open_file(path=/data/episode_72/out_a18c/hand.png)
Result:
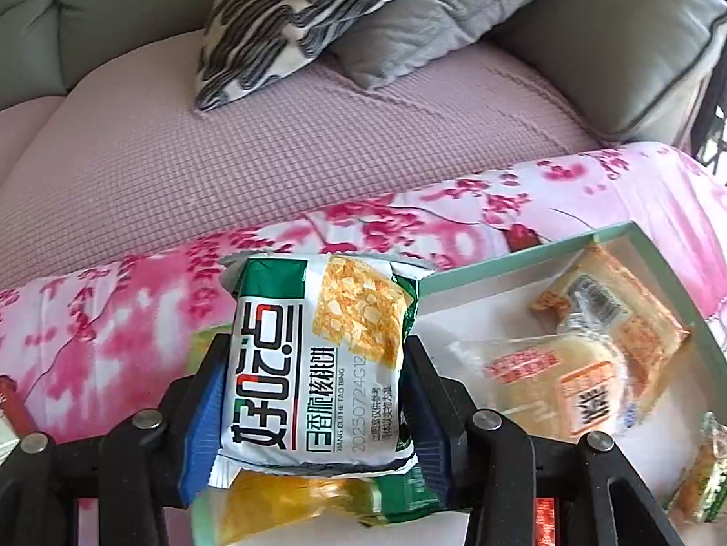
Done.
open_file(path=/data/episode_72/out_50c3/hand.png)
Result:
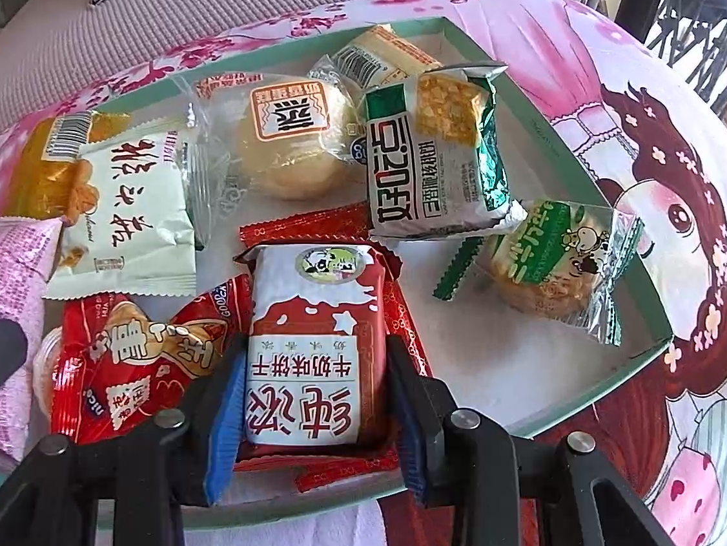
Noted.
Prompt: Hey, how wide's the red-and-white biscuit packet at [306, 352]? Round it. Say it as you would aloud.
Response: Four centimetres

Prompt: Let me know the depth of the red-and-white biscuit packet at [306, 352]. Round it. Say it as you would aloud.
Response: Eleven centimetres

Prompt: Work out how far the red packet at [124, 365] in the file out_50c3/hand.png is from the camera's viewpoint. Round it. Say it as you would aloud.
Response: Eleven centimetres

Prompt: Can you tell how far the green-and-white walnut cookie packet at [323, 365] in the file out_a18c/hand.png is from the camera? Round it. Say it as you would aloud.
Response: Ten centimetres

